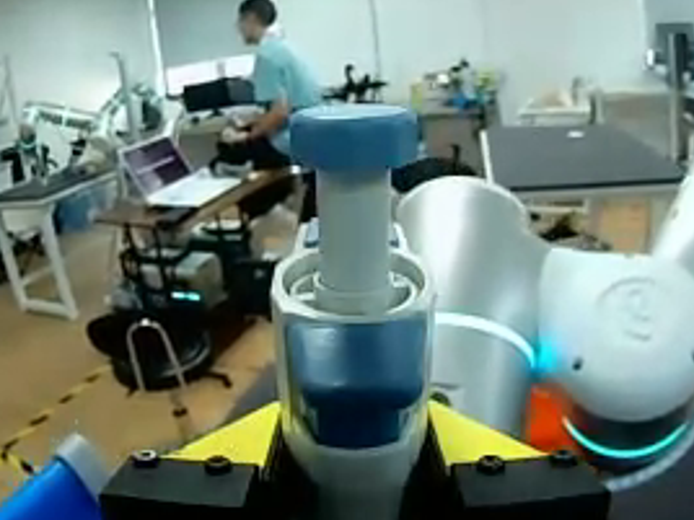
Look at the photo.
Which is the more distant of point (229, 47) and point (221, 166)? Answer: point (229, 47)
Camera distance of point (81, 89)? I need it in cm. No need to be exact. Spell it out. Answer: five hundred eleven centimetres
I want to know how far point (324, 40) is from the camera. I need it in cm. No need to be exact. Spell it out. Answer: five hundred thirty-two centimetres
Measure the straight-line distance from point (229, 47) to point (324, 40). I need it in cm. No need to be exact. Spell it out. Answer: one hundred sixteen centimetres
Can you measure point (110, 329) to point (66, 172)? I need it in cm. No need to be exact. Spell it out. Answer: two hundred fifty centimetres
